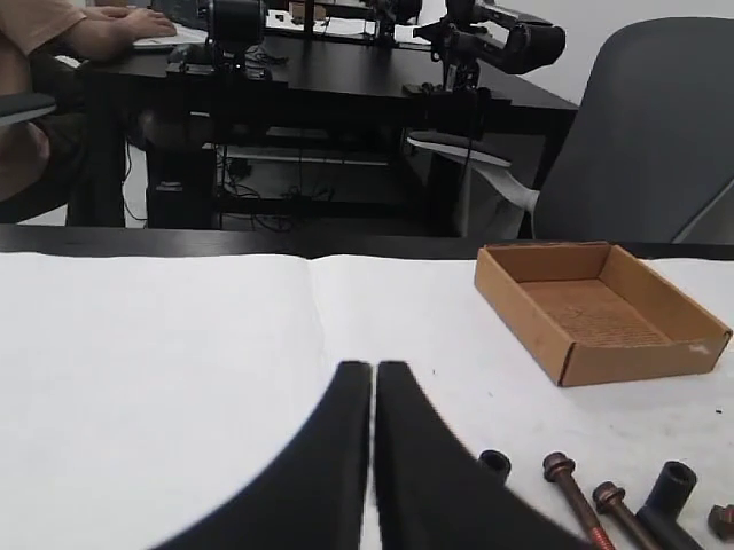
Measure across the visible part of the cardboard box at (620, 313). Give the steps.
Actual span ≈ 16.5 cm
Endpoints: (500, 316), (705, 311)
Span in the image = sqrt((705 - 500)^2 + (316 - 311)^2) = 205 px
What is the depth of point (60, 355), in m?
0.381
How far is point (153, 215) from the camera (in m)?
1.498
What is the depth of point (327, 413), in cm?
9.1
